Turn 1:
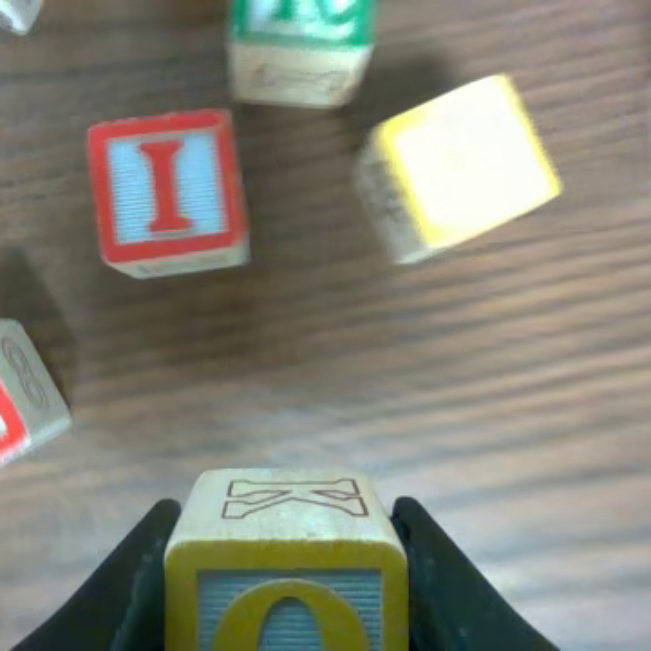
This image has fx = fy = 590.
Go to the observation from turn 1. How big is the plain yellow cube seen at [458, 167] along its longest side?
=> 4.3 centimetres
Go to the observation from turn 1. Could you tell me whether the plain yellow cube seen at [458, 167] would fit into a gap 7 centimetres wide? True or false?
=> true
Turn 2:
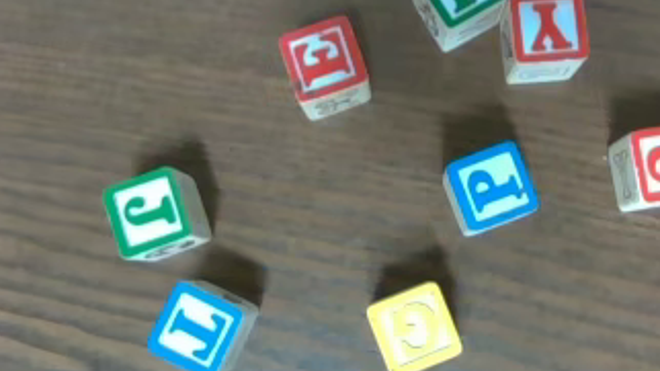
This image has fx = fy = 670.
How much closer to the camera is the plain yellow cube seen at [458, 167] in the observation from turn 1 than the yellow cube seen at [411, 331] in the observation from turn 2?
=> 13.5 centimetres
